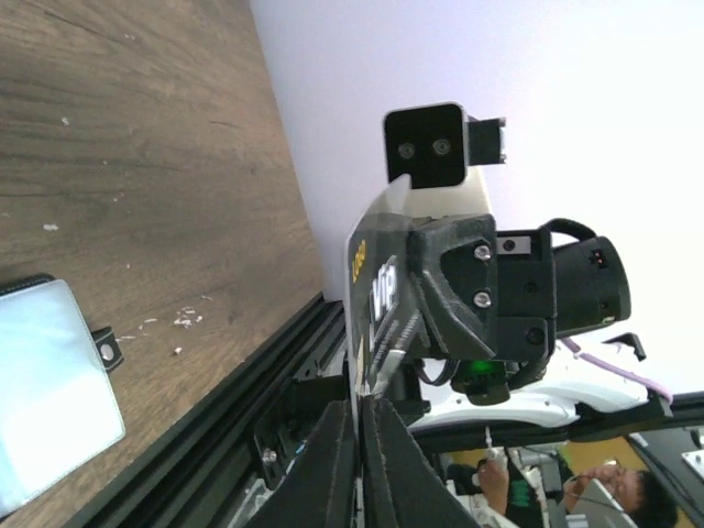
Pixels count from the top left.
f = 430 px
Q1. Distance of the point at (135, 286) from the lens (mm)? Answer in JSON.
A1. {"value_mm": 313}

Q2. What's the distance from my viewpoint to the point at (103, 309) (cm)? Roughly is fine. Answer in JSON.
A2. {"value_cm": 28}

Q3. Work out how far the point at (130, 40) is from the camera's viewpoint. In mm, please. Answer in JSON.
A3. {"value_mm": 367}

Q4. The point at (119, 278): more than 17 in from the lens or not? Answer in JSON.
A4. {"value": false}

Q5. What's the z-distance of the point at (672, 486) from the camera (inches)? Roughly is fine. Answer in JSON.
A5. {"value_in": 24}

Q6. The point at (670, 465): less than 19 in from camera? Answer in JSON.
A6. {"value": false}

